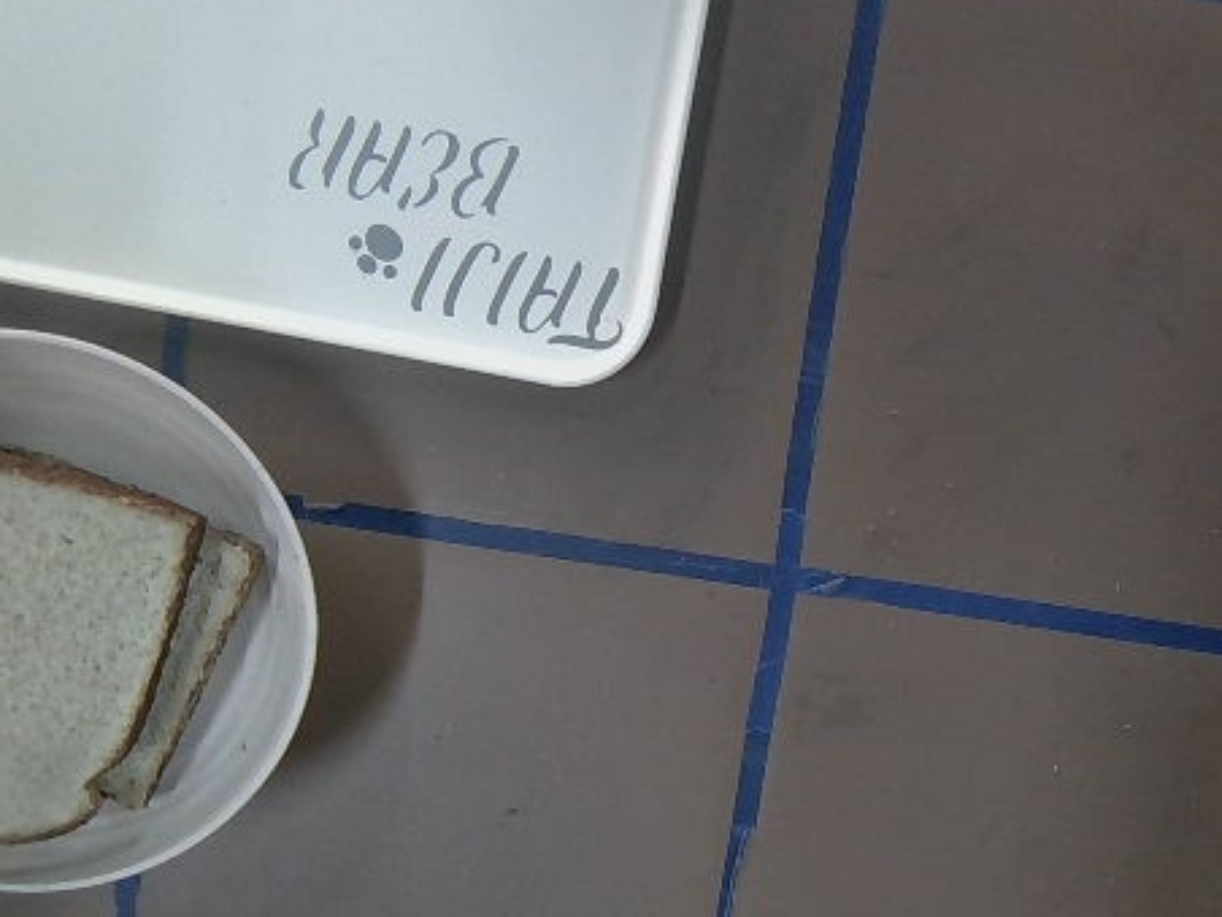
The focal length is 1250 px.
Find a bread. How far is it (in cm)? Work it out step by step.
Pixel: (25, 580)
Endpoints: (32, 458), (32, 839)
Size in pixels = 839 - 458 = 381 px
Actual size: about 14.4 cm
Depth = focal length * actual size / size in pixels = 1250 * 14.4 / 381 = 47.2 cm
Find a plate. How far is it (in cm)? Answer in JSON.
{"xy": [60, 396], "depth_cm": 47.1}
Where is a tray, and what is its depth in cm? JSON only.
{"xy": [390, 147], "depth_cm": 46.9}
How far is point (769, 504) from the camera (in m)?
0.485
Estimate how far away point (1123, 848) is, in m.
0.500
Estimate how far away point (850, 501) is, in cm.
48.4
